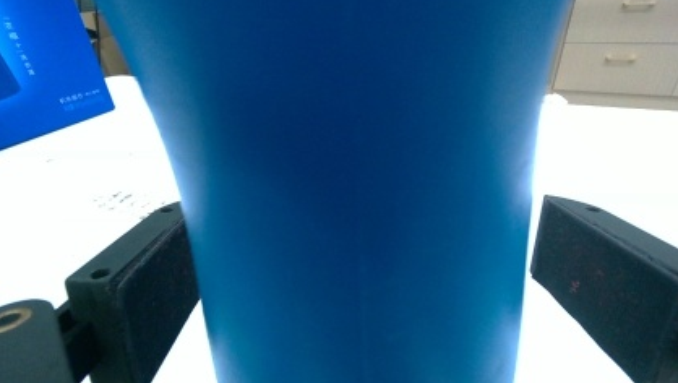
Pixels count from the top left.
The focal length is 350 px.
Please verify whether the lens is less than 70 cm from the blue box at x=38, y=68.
Yes
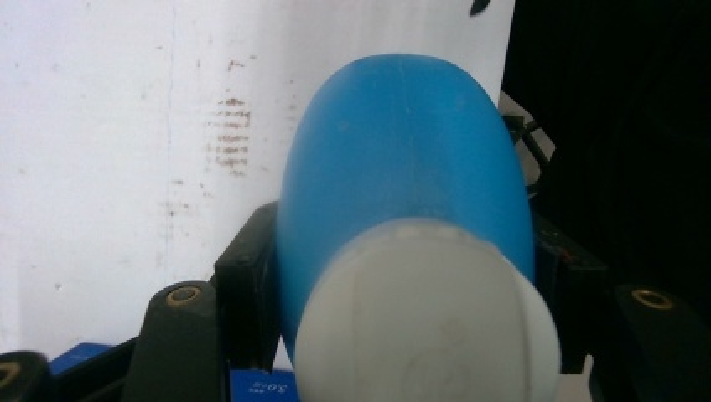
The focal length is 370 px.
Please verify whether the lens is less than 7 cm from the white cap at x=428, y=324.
Yes
